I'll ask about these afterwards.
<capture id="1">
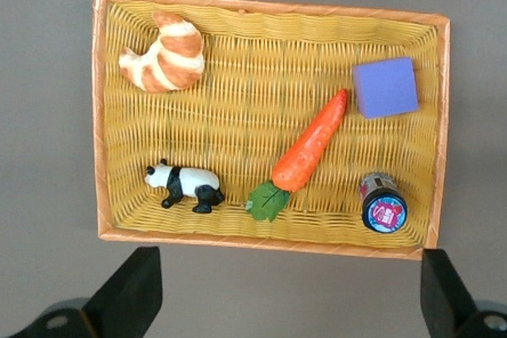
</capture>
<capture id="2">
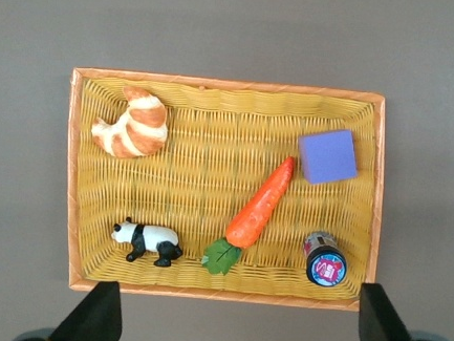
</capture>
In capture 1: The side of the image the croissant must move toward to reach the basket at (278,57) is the right.
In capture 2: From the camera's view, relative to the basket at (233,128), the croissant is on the left.
